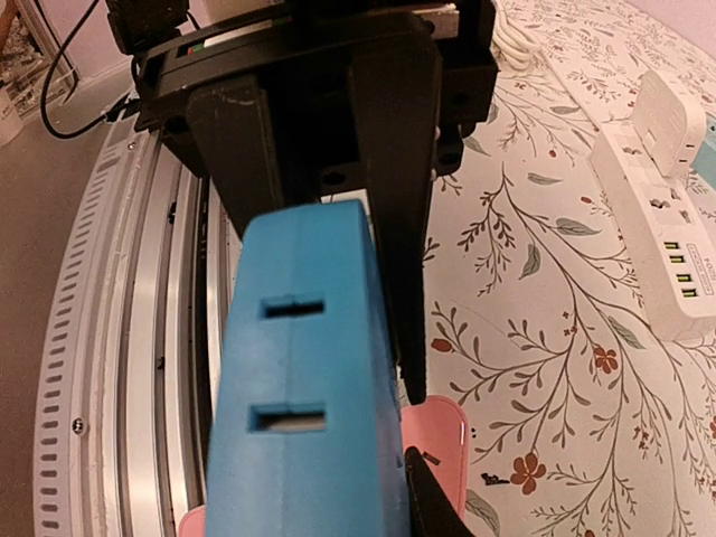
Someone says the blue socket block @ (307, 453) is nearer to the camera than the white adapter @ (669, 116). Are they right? yes
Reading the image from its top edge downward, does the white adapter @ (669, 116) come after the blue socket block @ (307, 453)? no
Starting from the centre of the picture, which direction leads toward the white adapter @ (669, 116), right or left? right
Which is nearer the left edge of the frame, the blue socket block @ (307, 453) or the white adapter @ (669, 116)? the blue socket block
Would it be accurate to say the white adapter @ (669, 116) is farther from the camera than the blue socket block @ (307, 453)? yes
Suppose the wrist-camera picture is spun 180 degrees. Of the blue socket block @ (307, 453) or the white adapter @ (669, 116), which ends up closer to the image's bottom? the white adapter
